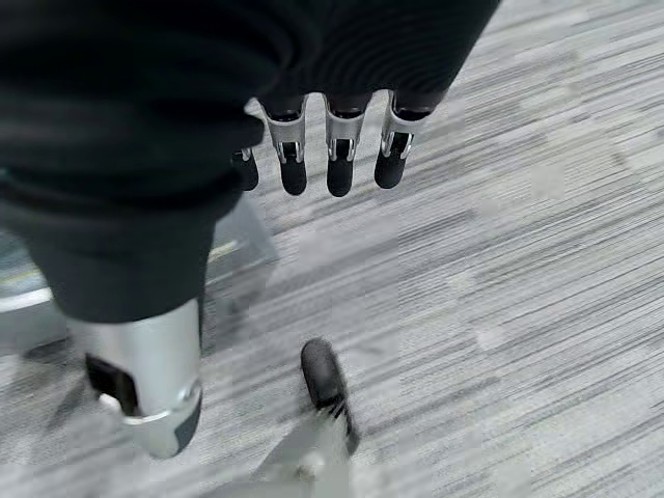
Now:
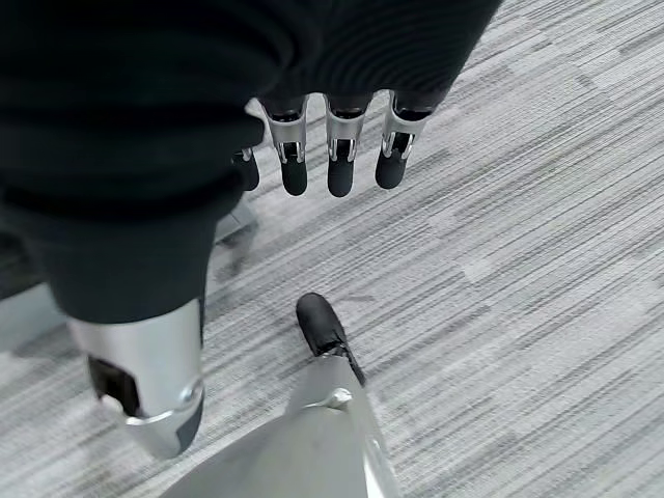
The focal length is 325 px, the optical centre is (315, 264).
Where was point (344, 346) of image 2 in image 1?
[344, 401]
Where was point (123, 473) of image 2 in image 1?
[108, 496]
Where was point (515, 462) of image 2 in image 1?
out of view
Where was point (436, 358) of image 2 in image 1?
[439, 424]
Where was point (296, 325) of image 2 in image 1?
[300, 369]
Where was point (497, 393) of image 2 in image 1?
[495, 470]
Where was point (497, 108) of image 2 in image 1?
[529, 176]
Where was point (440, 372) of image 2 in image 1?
[441, 440]
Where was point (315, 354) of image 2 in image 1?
[315, 404]
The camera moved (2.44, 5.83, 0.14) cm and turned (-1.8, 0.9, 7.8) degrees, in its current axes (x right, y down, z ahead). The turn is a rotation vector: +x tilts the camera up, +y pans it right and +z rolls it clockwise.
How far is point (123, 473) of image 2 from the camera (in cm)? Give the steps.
In image 1: (108, 496)
Lens distortion: small
With the camera's turn undone = (108, 496) rotated by (1.8, -0.9, -7.8) degrees = (138, 509)
Disparity in y = 509 − 473 = 36 px
Pixels from centre = 509 − 264 = 245 px
Depth = (focal length × move down − pixels from centre × move ahead) / disparity = (325 × 5.83 − 245 × 0.14) / 36 = (1894.75 − 34.3) / 36 = 1860.45 / 36 = 51.7 cm
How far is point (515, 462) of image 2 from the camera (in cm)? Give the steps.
In image 1: out of view, so can't triangulate
Depth by eye ≈ 52.9 cm
